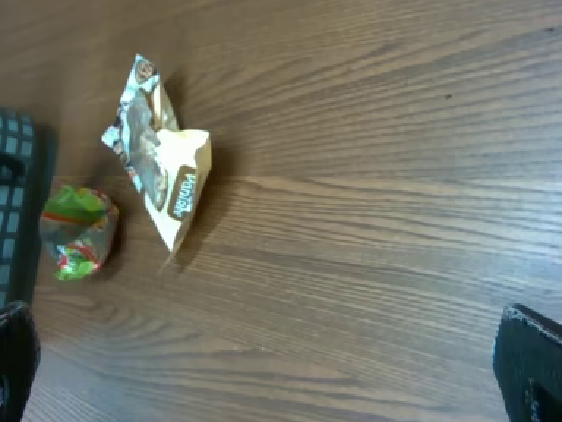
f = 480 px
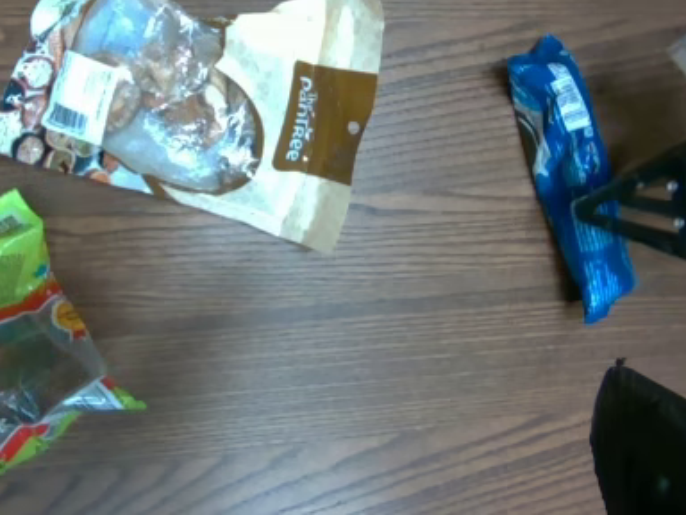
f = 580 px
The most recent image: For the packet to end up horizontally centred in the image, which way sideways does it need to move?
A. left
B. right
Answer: A.
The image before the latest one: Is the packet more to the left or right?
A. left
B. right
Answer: A.
